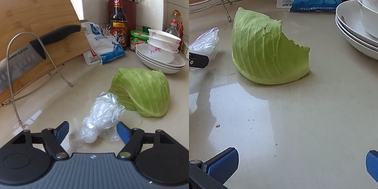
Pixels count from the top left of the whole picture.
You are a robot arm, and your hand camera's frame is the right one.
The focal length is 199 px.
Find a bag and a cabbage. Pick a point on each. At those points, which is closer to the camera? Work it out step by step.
Bag: pixel (203, 42), depth ≈ 24.6 cm
Cabbage: pixel (267, 50), depth ≈ 22.3 cm
Compare the depths: 22.3 < 24.6
Closer to the camera: cabbage
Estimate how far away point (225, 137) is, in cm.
19.9
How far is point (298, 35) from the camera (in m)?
0.326
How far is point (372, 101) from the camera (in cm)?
23.8
